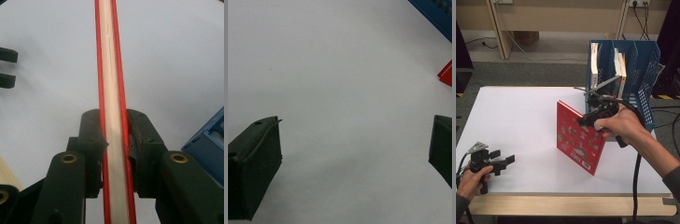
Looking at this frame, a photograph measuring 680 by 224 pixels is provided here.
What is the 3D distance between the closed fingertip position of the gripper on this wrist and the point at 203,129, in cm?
18.5

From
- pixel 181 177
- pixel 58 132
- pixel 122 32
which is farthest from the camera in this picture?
pixel 122 32

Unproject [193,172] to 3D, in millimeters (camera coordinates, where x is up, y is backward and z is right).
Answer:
(-18, -64, 25)

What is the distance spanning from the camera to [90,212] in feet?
0.98

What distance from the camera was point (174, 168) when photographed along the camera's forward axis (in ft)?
0.22

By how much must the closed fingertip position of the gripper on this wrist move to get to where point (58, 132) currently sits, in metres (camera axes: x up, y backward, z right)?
(-0.030, -0.230, -0.091)

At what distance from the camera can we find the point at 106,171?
8.3 centimetres

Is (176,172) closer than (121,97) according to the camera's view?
Yes

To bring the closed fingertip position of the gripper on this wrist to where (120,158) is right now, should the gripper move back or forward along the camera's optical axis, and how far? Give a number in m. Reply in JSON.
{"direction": "back", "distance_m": 0.027}

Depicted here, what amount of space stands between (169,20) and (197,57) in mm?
95

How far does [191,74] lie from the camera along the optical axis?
36.5 centimetres

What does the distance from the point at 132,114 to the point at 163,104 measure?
262 millimetres

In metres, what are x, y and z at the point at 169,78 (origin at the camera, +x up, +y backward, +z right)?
(0.058, -0.364, 0.099)

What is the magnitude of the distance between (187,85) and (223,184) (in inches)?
6.34

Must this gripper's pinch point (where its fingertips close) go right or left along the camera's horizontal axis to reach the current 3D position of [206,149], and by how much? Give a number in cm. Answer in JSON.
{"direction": "right", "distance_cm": 11.6}

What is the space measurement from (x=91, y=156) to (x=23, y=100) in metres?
0.34

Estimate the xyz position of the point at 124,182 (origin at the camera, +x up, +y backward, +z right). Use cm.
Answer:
(-2.8, -8.2, 0.5)

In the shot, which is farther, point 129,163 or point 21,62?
point 21,62

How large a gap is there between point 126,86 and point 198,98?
0.394 feet

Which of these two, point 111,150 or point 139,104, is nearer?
point 111,150

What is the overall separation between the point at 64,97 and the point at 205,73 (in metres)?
0.25

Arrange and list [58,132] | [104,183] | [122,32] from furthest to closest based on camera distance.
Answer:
[122,32], [58,132], [104,183]

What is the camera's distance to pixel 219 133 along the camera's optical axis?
32.4 centimetres

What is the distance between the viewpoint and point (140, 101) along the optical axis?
35.2 cm

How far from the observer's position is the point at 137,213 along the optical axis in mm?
294

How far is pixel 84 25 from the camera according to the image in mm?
415

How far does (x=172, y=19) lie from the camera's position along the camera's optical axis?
0.41 m
